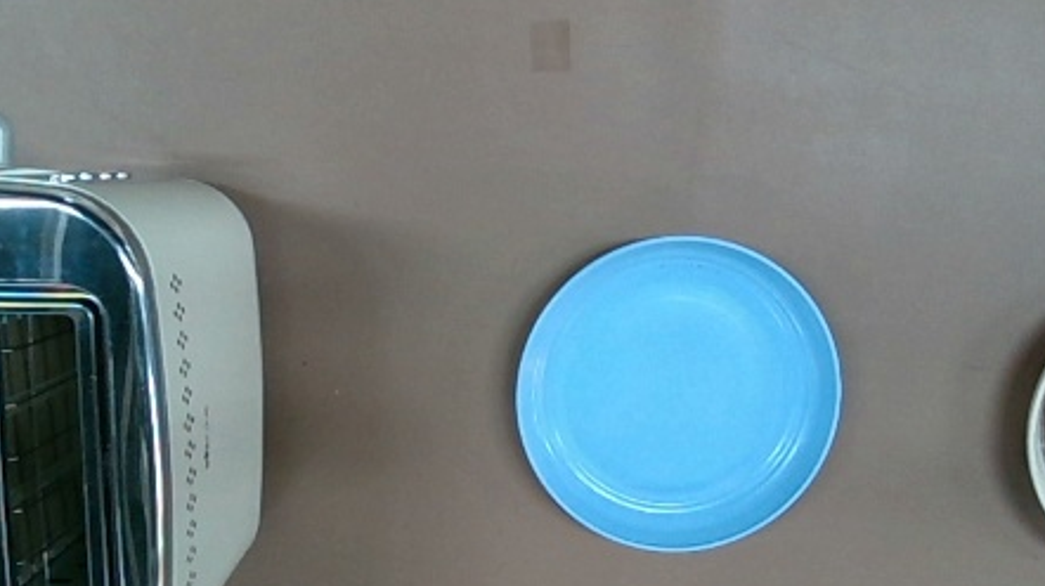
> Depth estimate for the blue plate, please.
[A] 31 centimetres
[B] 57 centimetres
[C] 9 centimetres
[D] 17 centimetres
[B] 57 centimetres
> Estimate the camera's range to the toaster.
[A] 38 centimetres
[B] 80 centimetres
[A] 38 centimetres
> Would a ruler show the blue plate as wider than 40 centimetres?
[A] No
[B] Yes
[A] No
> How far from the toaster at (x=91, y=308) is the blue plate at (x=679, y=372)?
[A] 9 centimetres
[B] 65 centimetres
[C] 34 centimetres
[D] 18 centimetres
[C] 34 centimetres
